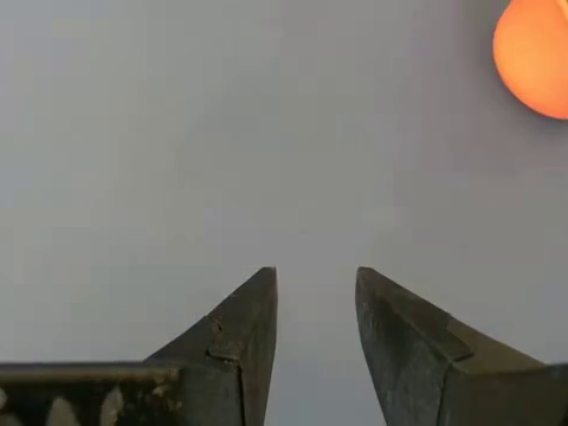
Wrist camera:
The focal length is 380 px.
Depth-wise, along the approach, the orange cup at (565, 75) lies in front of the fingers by 0.090 m.
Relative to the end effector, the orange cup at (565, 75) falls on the right.
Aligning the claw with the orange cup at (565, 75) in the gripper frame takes 0.119 m to the right and 0.057 m up.
